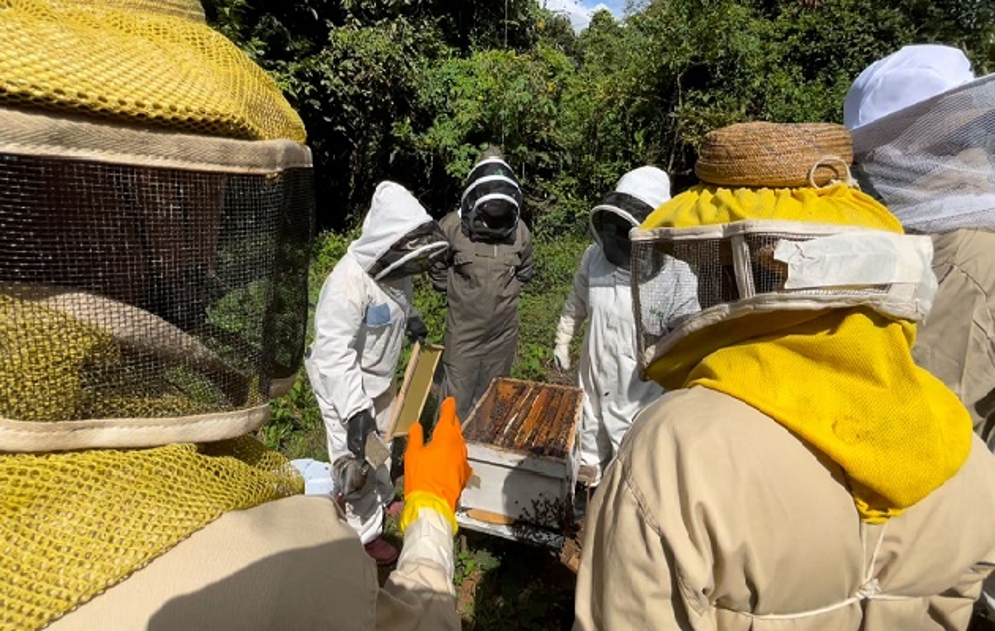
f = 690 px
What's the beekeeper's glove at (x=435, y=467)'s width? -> 0.4ft
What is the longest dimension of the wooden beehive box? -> 1.5ft
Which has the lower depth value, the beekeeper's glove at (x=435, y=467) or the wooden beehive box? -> the beekeeper's glove
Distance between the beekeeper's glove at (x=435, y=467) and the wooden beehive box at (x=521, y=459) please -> 2.3ft
